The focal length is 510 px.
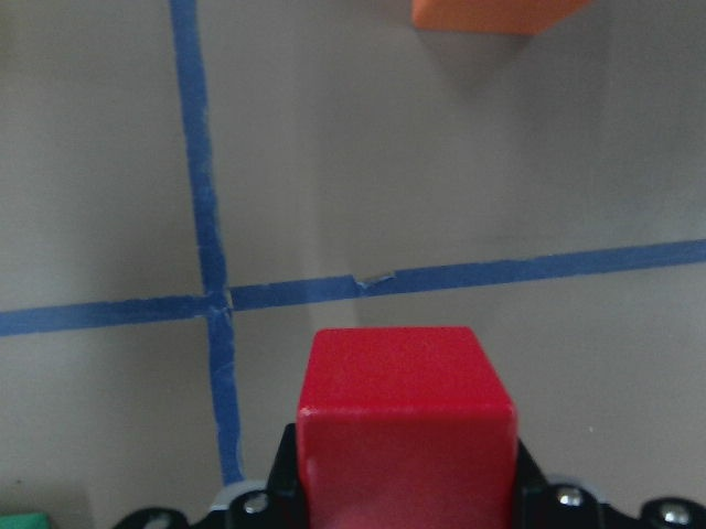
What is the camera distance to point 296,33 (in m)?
0.188

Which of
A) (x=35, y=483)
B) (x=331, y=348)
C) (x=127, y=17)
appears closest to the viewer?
(x=331, y=348)

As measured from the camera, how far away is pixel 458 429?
11.2cm

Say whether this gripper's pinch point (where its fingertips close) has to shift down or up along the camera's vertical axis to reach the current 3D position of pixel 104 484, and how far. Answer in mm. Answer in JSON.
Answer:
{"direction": "down", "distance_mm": 33}

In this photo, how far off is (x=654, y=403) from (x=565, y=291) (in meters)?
0.068

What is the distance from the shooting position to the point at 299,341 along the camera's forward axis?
208mm

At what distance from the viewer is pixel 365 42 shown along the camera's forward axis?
19.0 centimetres

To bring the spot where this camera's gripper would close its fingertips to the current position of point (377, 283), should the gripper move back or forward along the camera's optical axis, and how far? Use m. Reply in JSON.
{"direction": "forward", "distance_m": 0.046}

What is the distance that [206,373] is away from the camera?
207mm

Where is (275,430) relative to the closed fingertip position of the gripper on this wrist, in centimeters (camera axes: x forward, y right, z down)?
(5.3, -4.6, 1.1)

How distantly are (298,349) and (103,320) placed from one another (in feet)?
0.253

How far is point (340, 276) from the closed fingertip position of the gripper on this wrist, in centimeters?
7.2

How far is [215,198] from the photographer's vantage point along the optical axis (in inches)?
7.69

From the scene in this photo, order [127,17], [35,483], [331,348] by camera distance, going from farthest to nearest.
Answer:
[35,483], [127,17], [331,348]

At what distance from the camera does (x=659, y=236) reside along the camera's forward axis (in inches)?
8.35

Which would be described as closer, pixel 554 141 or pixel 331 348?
pixel 331 348

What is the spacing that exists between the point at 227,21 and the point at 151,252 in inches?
3.56

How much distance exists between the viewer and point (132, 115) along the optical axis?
0.617 feet

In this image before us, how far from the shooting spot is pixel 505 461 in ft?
0.371

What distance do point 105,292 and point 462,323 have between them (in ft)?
0.468

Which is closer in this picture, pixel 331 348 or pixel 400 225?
pixel 331 348

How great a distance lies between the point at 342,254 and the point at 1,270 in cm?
13.0

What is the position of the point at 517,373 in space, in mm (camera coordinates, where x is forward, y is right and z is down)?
(218, 69, 45)

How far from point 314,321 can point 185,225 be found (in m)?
0.063

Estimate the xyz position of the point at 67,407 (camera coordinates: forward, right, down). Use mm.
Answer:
(205, -116, 57)

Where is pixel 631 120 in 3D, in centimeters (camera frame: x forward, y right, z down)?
(20.3, 10.9, -5.8)

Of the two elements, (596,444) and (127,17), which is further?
(596,444)
